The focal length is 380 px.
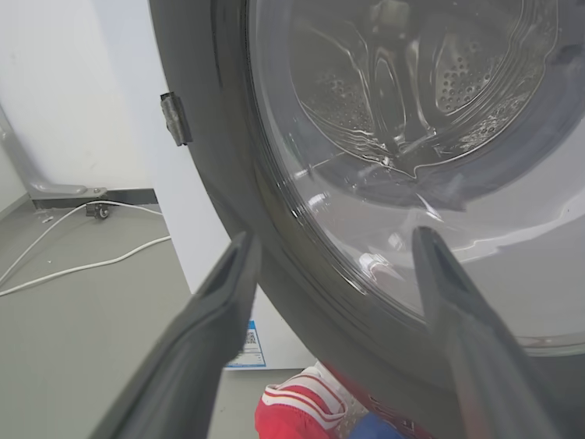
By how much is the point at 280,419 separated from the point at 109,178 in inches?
38.27

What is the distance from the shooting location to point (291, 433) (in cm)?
38.3

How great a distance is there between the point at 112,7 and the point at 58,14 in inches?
29.01

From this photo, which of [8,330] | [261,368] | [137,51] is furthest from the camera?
[8,330]

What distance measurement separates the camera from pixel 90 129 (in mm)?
1082

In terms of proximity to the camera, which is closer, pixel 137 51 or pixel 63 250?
pixel 137 51

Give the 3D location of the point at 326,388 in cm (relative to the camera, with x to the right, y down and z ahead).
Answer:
(4.0, 20.0, 45.1)

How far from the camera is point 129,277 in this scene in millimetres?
931

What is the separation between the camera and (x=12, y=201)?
1135 mm

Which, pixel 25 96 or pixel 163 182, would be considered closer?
pixel 163 182

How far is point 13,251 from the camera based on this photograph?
108.4 centimetres

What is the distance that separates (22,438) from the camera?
633 mm

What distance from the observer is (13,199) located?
3.757 feet

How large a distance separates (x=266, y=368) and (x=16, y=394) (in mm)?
435

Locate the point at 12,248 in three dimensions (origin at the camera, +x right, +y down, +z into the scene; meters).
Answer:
(-0.726, 0.075, 1.097)

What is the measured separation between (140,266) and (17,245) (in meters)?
0.396

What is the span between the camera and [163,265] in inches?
37.50
